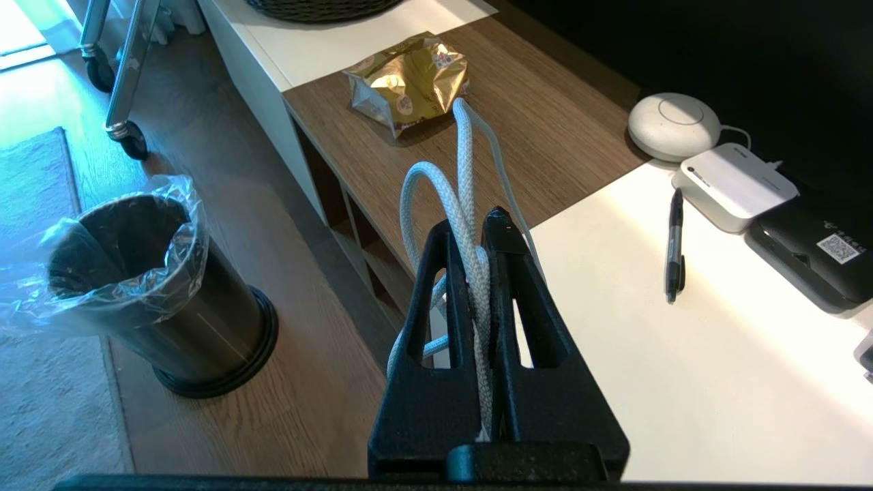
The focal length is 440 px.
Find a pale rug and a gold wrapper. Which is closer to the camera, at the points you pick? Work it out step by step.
Pale rug: at (62, 421), depth ≈ 75.0 cm
Gold wrapper: at (407, 80), depth ≈ 51.5 cm
Comparison: 51.5 < 75.0
Closer to the camera: gold wrapper
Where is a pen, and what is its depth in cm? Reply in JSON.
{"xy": [674, 280], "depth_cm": 41.4}
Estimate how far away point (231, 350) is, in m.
0.739
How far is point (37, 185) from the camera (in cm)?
108.6
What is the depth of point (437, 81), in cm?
53.9
